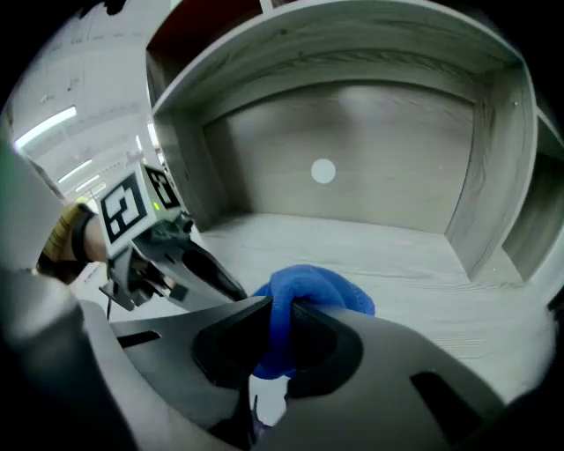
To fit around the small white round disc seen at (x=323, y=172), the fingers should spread 4.8 centimetres.
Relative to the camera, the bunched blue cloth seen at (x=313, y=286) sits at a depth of 9.7 centimetres.
